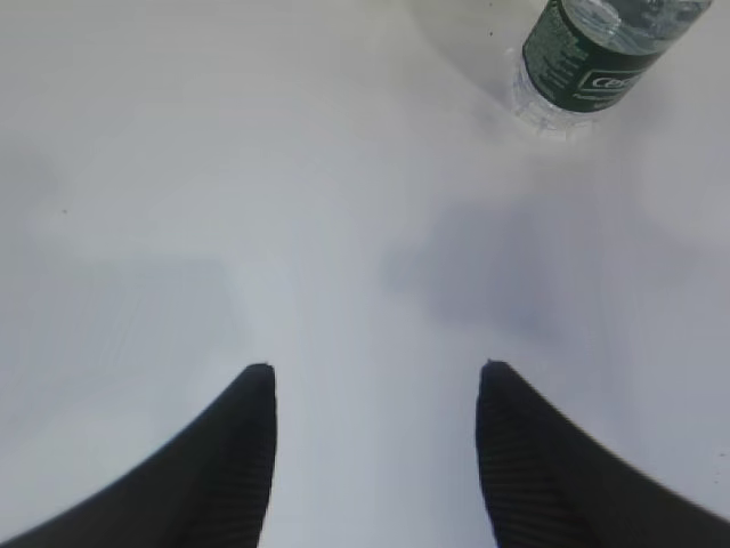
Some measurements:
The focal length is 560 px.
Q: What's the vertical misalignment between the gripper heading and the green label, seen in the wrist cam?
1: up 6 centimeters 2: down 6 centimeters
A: 1
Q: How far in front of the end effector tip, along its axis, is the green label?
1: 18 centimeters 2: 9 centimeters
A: 1
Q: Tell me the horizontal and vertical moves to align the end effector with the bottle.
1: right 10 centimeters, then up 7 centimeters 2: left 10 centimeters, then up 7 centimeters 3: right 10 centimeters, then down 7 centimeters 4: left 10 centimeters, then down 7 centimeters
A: 1
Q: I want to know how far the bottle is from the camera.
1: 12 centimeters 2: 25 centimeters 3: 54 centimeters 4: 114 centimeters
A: 2
